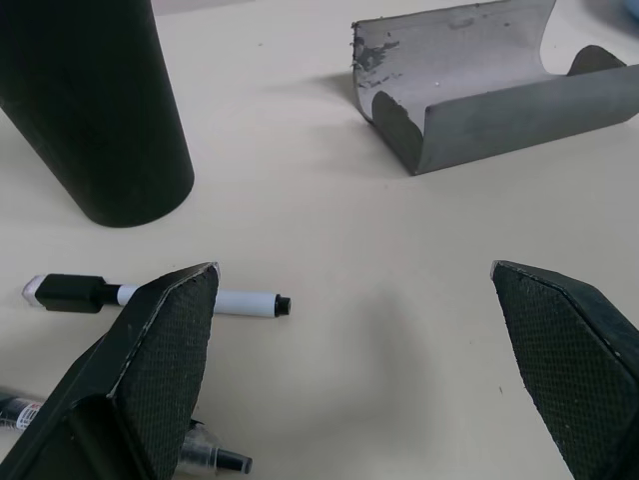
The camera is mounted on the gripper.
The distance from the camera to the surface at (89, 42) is 0.13 m.
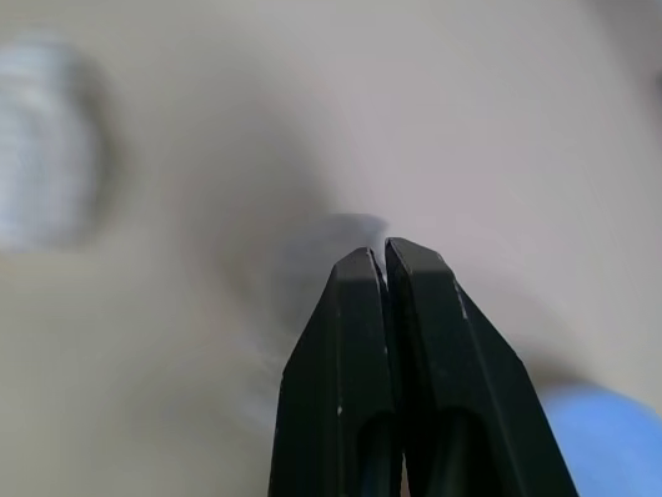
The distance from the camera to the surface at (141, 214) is 0.14 m.
